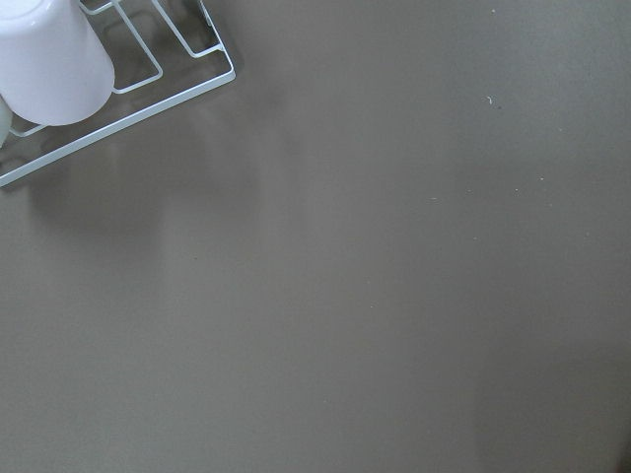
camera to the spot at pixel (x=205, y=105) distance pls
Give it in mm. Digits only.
406
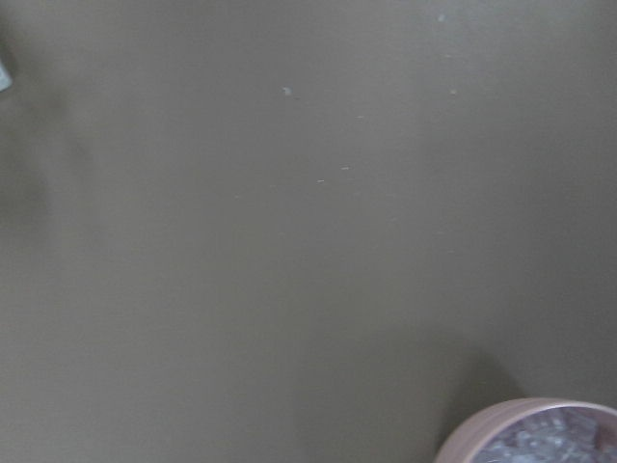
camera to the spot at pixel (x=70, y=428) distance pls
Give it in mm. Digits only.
362
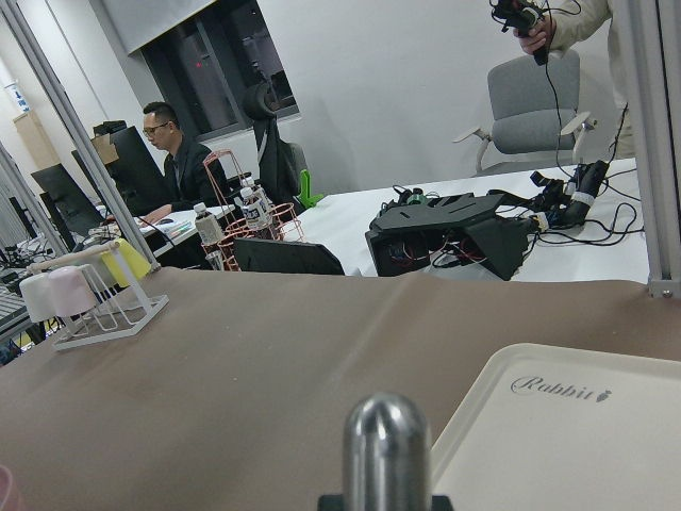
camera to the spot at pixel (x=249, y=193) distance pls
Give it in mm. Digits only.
1335
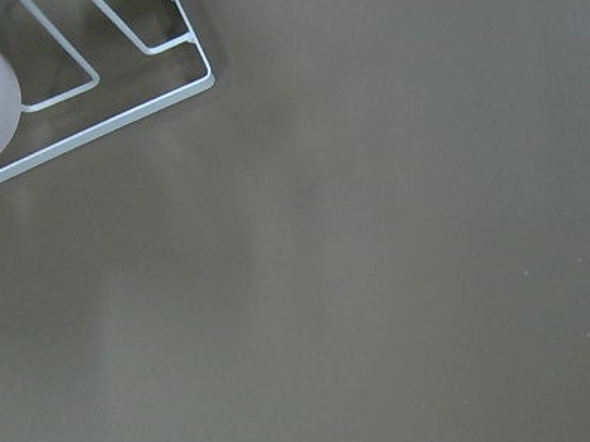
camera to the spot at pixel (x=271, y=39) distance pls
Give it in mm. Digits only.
407
